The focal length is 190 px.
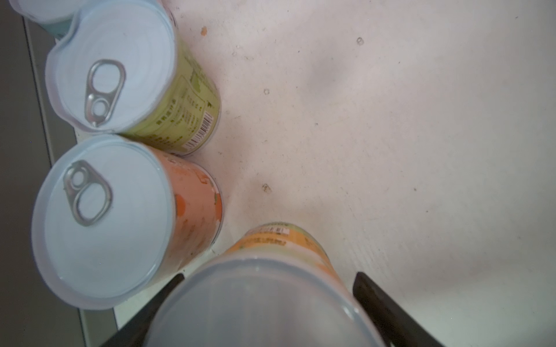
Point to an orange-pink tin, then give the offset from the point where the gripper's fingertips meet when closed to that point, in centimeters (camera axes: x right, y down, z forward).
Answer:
(102, 219), offset (-7.9, -2.9, 0.0)

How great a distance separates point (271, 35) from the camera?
156 millimetres

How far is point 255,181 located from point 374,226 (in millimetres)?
87

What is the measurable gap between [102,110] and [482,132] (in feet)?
0.746

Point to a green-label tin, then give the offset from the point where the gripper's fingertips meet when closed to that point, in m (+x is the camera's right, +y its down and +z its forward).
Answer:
[111,66], offset (-0.081, -0.103, 0.008)

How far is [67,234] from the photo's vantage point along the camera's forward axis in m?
0.095

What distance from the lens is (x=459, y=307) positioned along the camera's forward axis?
119 mm

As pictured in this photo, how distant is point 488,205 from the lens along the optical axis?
123mm

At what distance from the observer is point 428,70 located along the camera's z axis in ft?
0.446

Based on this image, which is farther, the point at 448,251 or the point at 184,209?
the point at 448,251

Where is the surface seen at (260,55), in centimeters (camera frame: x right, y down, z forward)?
(-0.5, -8.8, 15.5)

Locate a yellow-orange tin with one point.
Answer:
(279, 240)

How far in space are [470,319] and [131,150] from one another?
0.700 ft

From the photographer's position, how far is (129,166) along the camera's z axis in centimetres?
9.5

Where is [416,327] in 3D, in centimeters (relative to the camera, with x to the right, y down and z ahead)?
(4.8, 4.6, 6.2)

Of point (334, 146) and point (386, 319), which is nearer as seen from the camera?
point (386, 319)

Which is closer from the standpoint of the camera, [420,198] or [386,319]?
[386,319]

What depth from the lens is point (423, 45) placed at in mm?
138

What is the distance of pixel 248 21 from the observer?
0.525 feet

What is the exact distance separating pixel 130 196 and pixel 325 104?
0.438ft
